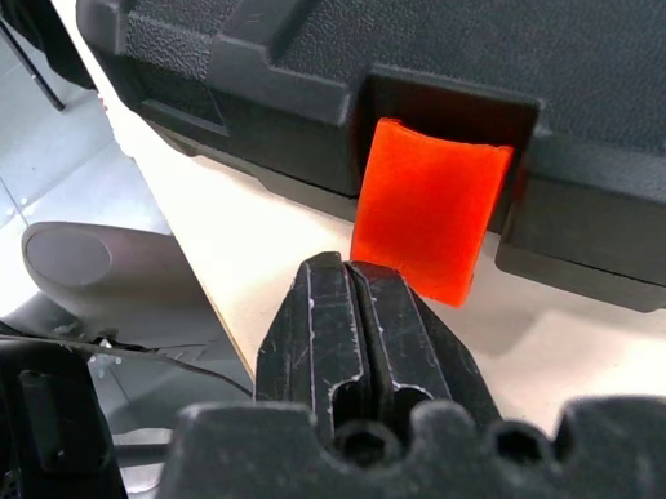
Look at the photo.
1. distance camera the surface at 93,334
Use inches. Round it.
13
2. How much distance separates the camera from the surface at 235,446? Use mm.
49
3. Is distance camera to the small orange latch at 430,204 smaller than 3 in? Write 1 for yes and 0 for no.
0
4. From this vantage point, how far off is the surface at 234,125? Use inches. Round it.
5
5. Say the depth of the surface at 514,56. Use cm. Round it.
9
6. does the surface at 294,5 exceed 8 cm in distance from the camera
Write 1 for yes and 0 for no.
1
